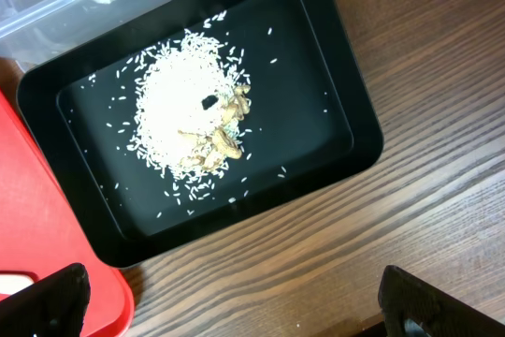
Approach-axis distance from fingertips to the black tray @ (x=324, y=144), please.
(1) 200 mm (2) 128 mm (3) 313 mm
(1) 200 mm
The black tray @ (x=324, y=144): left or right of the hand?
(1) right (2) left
(1) right
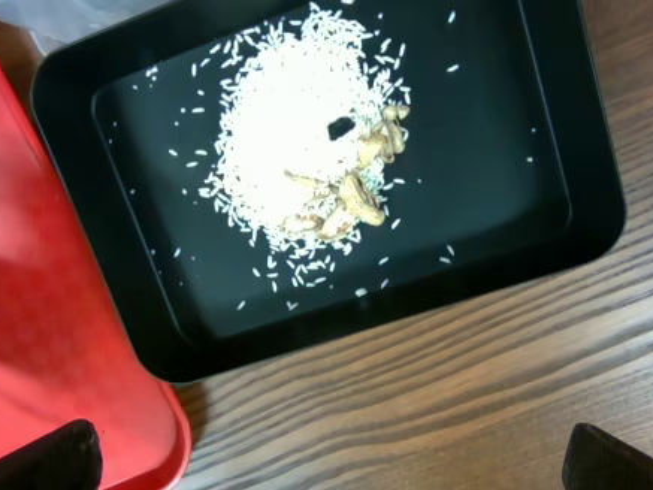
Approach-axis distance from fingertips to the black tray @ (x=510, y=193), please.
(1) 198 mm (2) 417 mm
(1) 198 mm
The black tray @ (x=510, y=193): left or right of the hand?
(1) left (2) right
(2) right
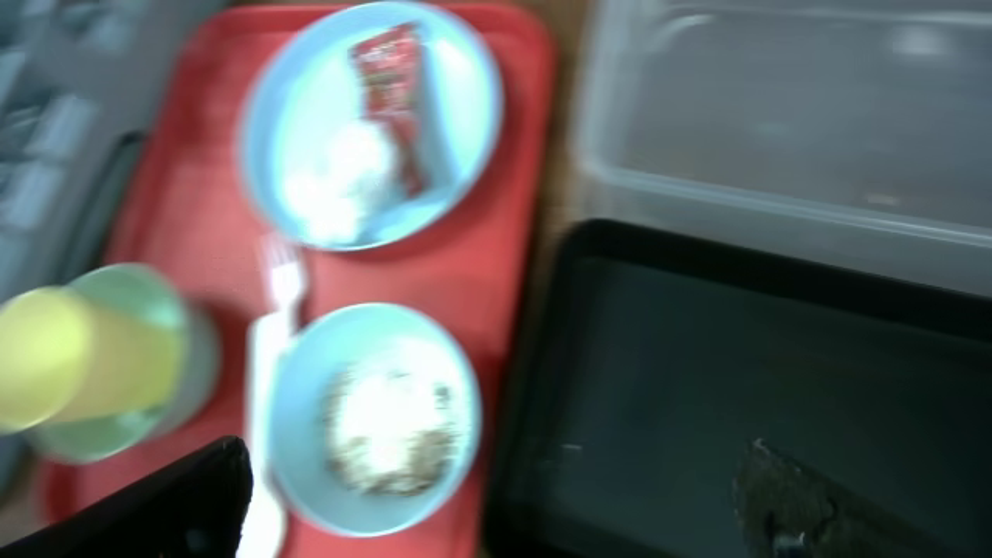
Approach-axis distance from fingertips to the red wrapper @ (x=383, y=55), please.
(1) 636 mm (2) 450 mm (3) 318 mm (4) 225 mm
(3) 318 mm
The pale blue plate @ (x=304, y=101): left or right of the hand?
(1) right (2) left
(2) left
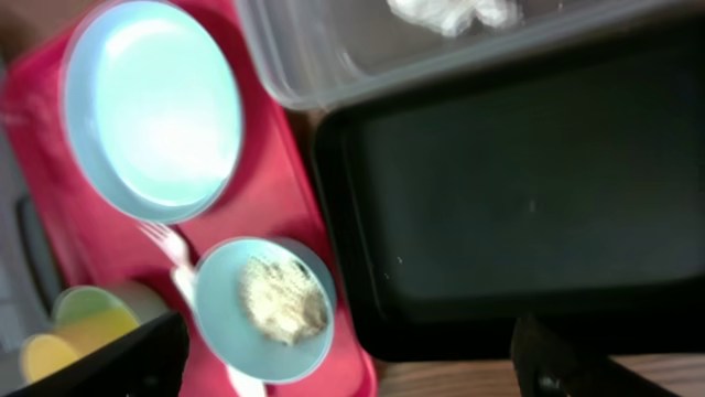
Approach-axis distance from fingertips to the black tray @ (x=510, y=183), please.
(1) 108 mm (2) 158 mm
(2) 158 mm
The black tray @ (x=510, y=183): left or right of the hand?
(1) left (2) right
(2) right
